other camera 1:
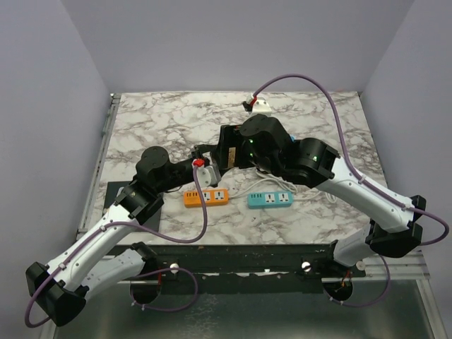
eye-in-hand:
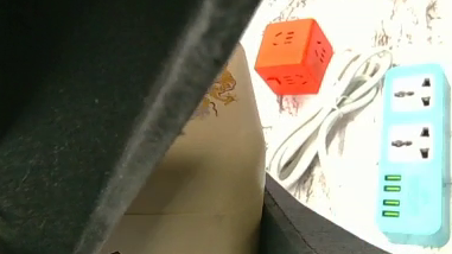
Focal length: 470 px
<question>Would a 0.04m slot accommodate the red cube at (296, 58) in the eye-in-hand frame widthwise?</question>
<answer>No</answer>
